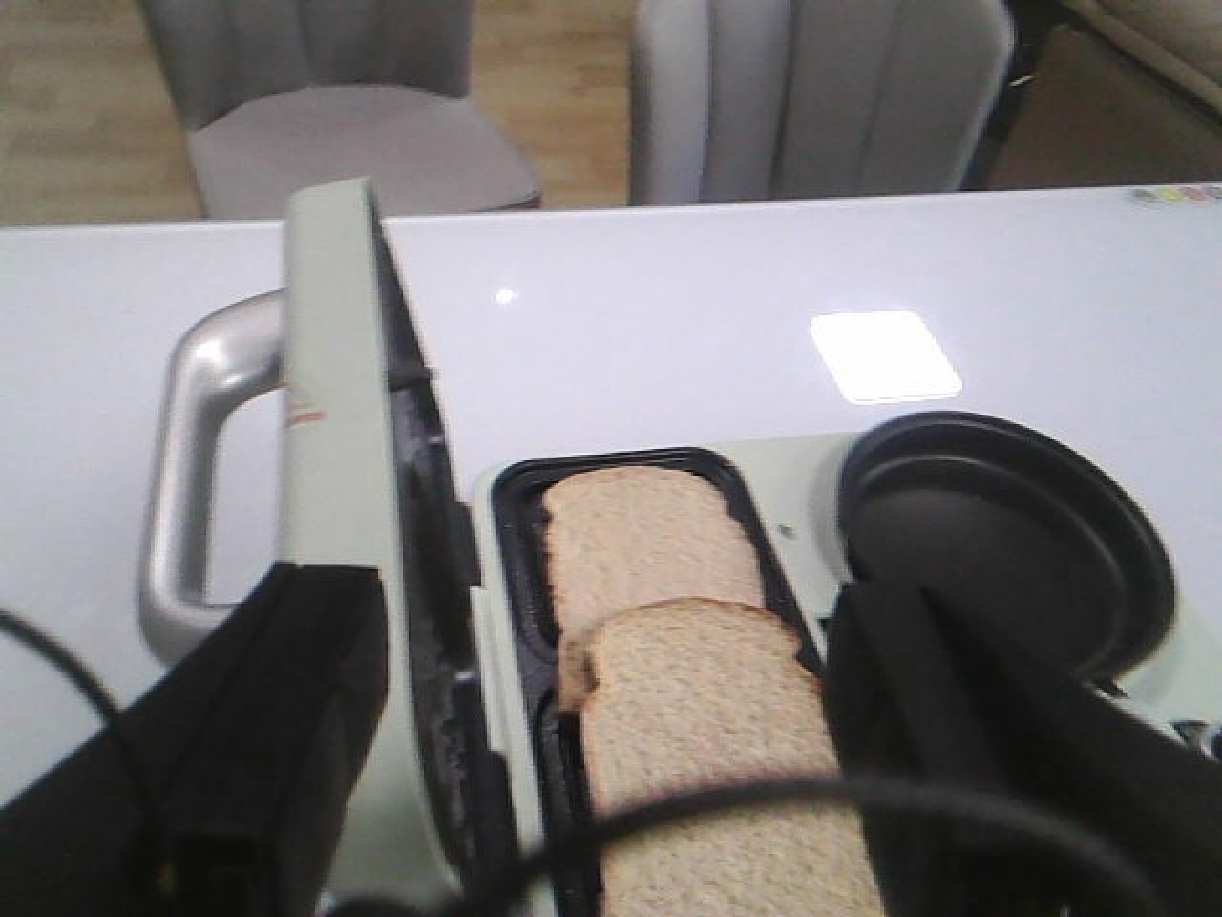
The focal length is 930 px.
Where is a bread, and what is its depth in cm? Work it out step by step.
Location: (638, 533)
Opposite edges: (553, 592), (758, 574)
Size in pixels = √((758 − 553)² + (592 − 574)²) = 206 px
Real size ≈ 9.8 cm
Depth = focal length × real size ÷ size in pixels = 930 × 9.8 ÷ 206 = 44.2 cm
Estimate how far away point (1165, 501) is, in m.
0.61
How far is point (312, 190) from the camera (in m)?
0.34
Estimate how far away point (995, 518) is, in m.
0.51
